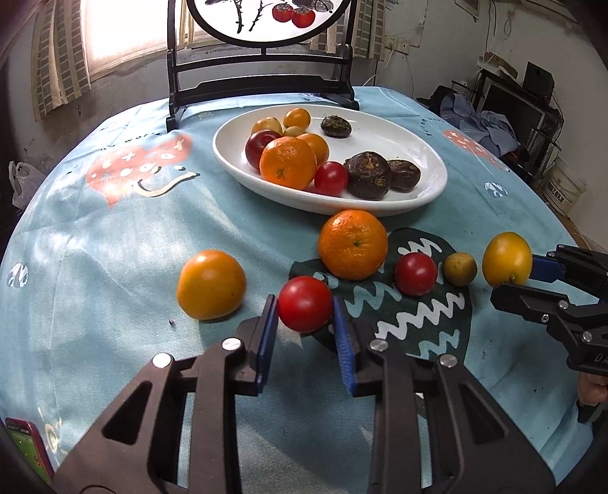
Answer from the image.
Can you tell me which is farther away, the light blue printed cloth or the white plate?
Ranking the light blue printed cloth and the white plate by depth, the farther comes out as the white plate.
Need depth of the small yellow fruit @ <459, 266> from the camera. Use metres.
In camera coordinates, the small yellow fruit @ <459, 266> has a depth of 0.146 m.
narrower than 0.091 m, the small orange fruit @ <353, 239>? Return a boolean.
True
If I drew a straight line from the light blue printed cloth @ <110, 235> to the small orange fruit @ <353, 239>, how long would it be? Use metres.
The straight-line distance between the light blue printed cloth @ <110, 235> and the small orange fruit @ <353, 239> is 0.198 m.
